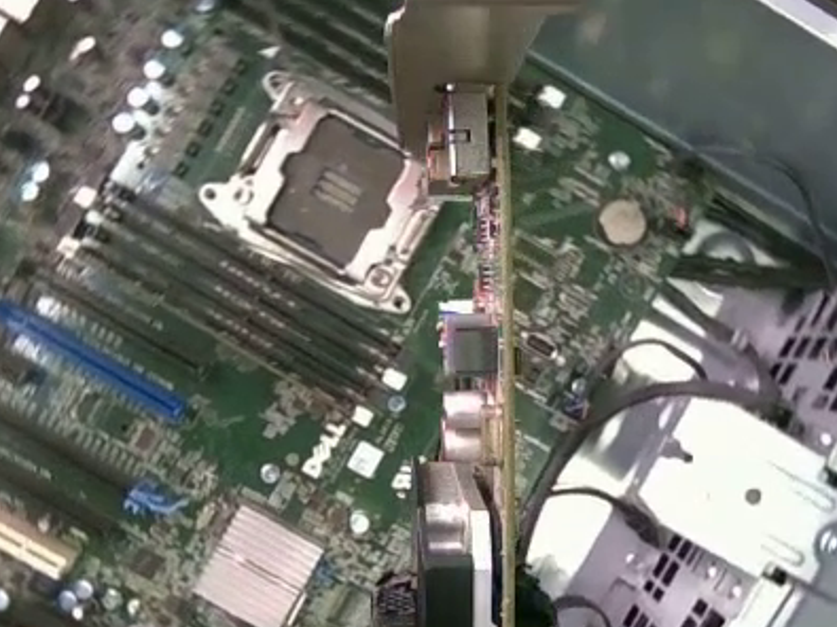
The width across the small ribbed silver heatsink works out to four centimetres.
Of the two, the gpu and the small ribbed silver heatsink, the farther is the small ribbed silver heatsink.
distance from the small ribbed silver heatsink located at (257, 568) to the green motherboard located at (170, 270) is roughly thirteen centimetres
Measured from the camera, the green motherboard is thirty-six centimetres away.
